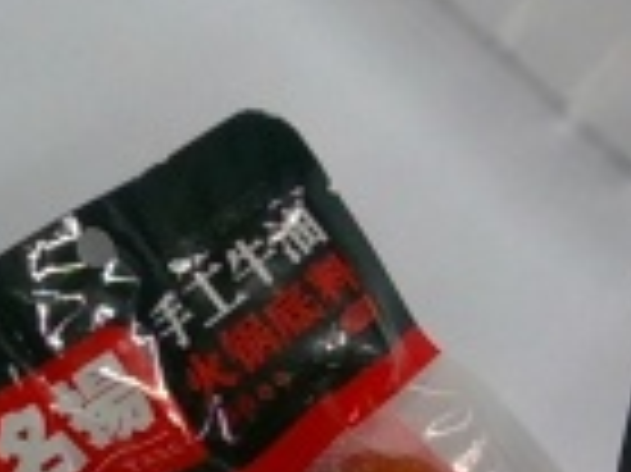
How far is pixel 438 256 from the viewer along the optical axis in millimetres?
244

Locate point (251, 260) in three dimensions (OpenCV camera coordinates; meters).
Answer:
(-0.013, 0.005, 0.199)

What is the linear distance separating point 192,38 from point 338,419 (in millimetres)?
112

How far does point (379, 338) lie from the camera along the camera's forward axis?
8.07 inches

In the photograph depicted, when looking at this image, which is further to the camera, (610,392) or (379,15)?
(379,15)

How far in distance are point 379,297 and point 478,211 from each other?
0.055 meters

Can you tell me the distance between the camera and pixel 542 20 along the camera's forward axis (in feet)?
0.889

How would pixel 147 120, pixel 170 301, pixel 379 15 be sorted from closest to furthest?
pixel 170 301, pixel 147 120, pixel 379 15

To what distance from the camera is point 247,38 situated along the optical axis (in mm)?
260

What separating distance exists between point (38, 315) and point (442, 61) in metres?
0.149

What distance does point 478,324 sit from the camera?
23.7cm

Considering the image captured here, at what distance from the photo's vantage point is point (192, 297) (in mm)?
190

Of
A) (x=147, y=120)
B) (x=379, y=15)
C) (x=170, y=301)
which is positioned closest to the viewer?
(x=170, y=301)

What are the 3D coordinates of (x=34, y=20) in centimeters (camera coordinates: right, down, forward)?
(-7.0, -5.3, 23.8)

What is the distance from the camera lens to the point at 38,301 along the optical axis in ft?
0.571

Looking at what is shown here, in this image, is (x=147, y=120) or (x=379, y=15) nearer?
(x=147, y=120)

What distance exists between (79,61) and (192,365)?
0.091 metres

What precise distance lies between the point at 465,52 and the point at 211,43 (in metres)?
0.073

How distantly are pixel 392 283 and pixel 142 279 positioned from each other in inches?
2.22

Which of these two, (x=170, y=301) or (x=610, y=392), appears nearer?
(x=170, y=301)

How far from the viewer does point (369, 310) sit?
8.14 inches

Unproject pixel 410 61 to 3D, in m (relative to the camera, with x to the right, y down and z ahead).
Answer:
(0.024, -0.047, 0.277)

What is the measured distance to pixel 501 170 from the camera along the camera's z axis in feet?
0.875
